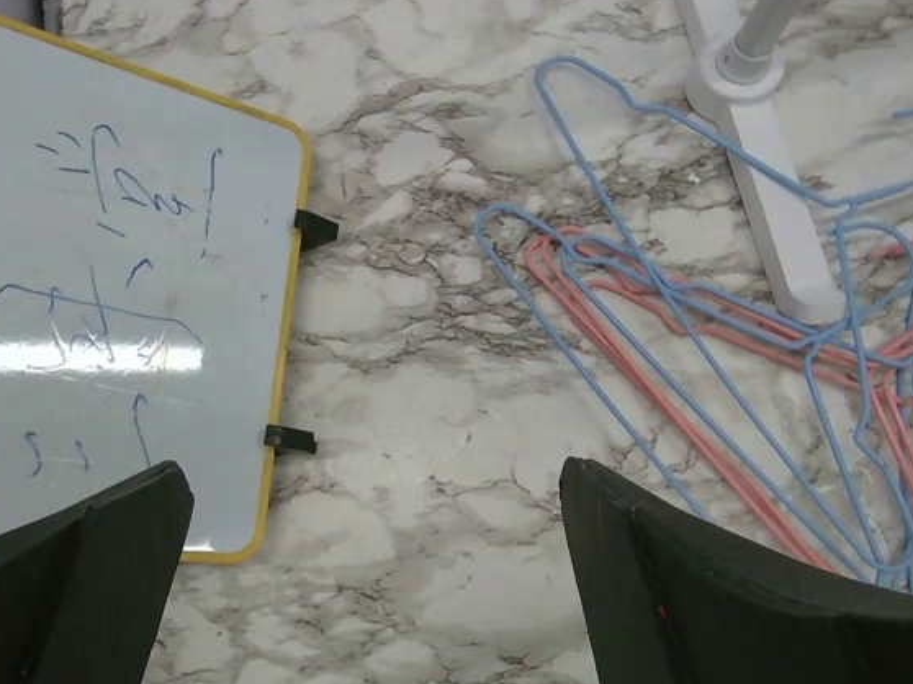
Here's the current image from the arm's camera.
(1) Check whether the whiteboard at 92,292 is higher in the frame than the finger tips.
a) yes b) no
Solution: a) yes
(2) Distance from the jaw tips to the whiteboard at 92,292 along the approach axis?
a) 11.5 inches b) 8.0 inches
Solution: b) 8.0 inches
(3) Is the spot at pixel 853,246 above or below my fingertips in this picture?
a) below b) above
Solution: b) above
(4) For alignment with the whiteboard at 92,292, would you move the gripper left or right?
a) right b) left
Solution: b) left
